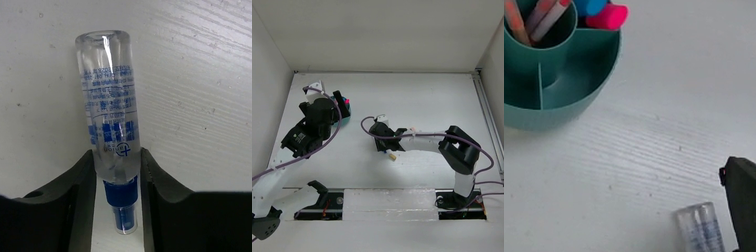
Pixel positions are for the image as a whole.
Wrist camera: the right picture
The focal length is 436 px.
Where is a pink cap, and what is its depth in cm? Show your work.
Location: (608, 16)
Edges: (605, 29), (608, 3)
Span in pixels = sqrt((608 - 605)^2 + (29 - 3)^2) = 26 px
Real span: about 2.3 cm
Depth = focal length * real span / span in pixels = 436 * 2.3 / 26 = 38.6 cm
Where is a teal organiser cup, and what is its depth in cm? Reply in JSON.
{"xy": [533, 78], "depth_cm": 39.1}
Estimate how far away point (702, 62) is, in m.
0.510
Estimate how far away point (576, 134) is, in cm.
45.2
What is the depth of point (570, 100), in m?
0.435
